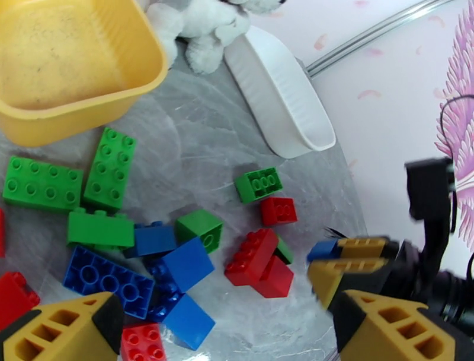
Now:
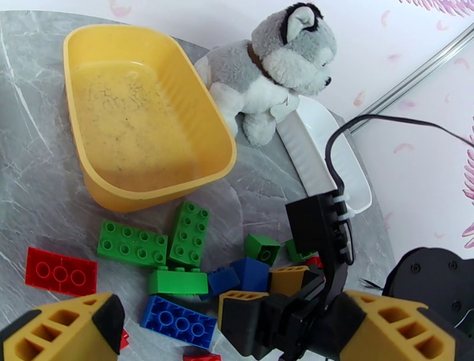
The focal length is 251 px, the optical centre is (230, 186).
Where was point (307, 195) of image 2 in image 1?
[260, 130]
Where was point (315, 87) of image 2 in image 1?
[268, 4]
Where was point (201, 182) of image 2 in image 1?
[117, 96]
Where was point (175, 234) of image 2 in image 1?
[91, 168]
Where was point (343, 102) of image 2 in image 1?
[303, 44]
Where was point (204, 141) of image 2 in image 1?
[134, 62]
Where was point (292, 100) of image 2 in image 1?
[242, 21]
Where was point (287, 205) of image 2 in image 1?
moved
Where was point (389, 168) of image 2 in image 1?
[353, 114]
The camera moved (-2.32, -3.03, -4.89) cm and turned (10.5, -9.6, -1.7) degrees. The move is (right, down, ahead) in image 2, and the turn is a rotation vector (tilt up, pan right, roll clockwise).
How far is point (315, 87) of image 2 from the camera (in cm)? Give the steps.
Same point in image 1: (268, 4)
Lens distortion: too large to triangulate
Depth ≈ 28.1 cm
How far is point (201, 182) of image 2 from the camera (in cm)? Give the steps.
Same point in image 1: (117, 96)
Lens distortion: too large to triangulate
Depth ≈ 21.6 cm
